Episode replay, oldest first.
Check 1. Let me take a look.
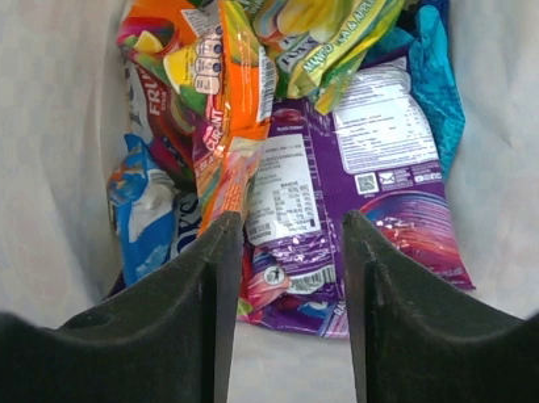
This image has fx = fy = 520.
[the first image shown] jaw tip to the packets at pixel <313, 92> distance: 14.5 cm
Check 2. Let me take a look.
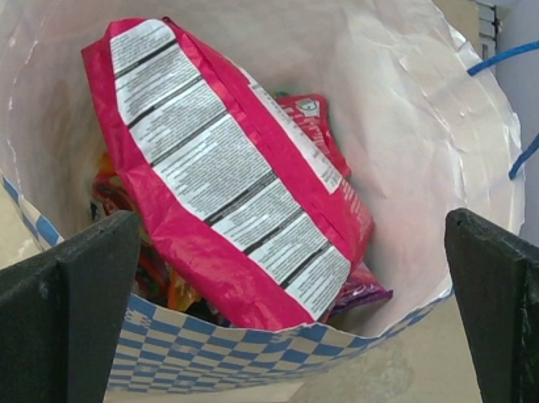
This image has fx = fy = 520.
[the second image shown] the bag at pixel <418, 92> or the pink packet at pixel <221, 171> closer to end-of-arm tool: The pink packet
